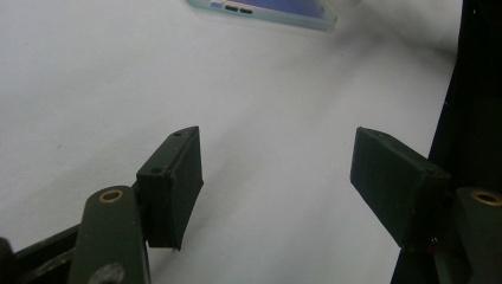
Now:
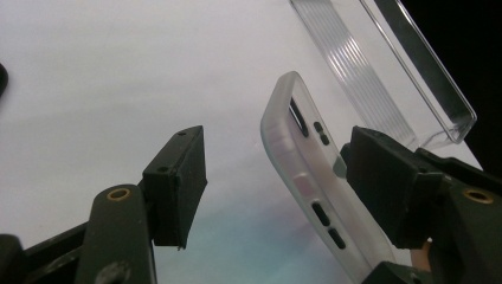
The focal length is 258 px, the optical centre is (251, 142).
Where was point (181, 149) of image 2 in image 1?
on the gripper
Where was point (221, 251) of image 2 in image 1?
[211, 55]
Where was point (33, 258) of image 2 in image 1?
on the gripper
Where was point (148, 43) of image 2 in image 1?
out of view
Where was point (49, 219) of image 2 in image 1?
[34, 40]
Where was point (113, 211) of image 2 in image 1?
on the gripper
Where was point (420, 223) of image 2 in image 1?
on the gripper
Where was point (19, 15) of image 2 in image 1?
out of view
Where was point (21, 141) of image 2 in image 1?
out of view
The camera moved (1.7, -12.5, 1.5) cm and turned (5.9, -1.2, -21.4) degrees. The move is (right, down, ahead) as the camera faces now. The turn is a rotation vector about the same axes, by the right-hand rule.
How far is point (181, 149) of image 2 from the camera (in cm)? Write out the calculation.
Same point in image 1: it moves with the camera, so can't triangulate
Depth: about 8.3 cm
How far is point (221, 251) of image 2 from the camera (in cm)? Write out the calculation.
Same point in image 1: (211, 55)
Lens distortion: small
With the camera's turn undone = (211, 55) rotated by (-5.9, 1.2, 21.4) degrees = (246, 76)
Parallax in y = 76 - 251 = -175 px
Pixels from centre = 76 - 142 = -66 px
Depth = (focal length * move down - pixels from centre * move ahead) / parallax = (258 * (-12.5) - (-66) * 1.5) / (-175) = (-3225 - (-99)) / (-175) = -3126 / (-175) = 17.9 cm
